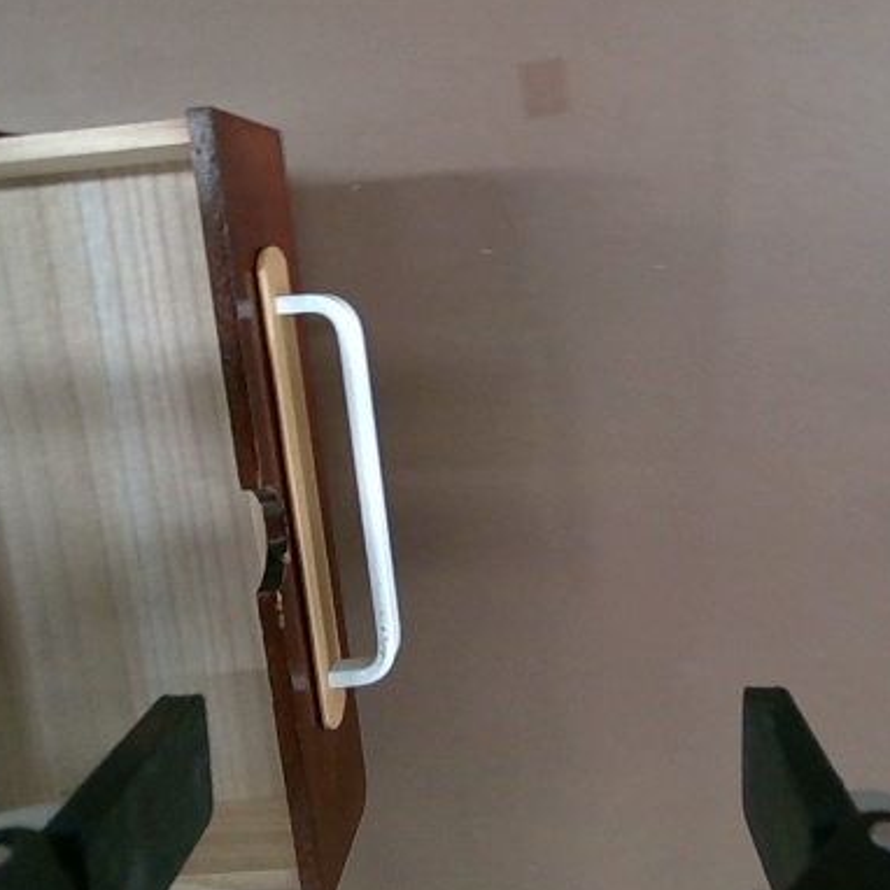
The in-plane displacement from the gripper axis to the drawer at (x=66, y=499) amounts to 190 mm left and 40 mm down.
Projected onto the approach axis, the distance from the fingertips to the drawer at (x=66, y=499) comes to 223 mm.
